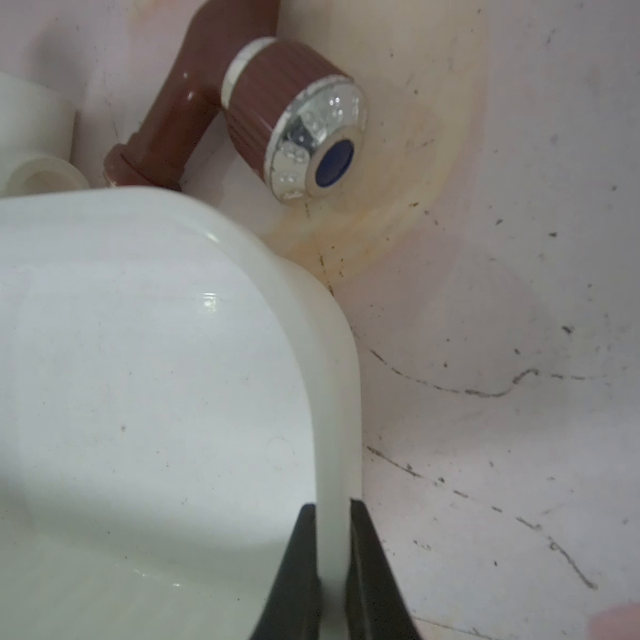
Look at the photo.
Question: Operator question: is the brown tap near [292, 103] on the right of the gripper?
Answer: No

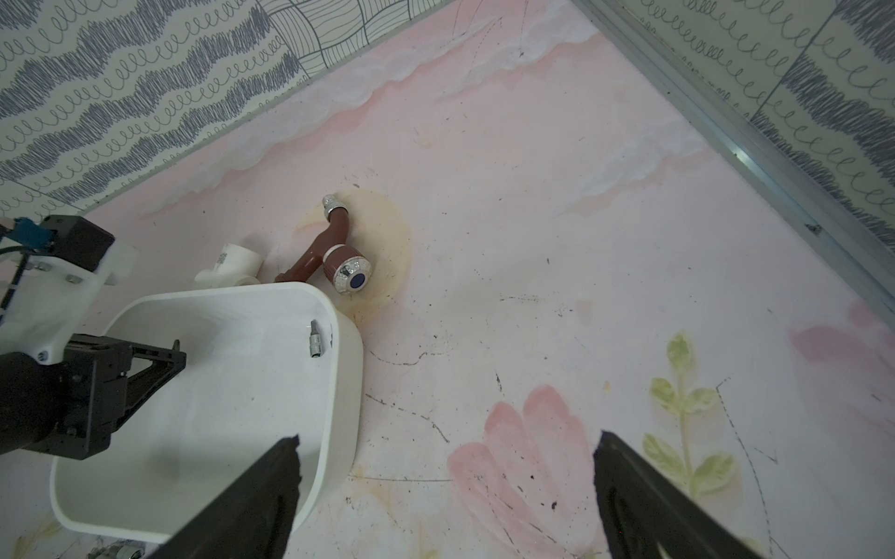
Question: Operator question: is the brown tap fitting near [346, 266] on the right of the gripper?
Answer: No

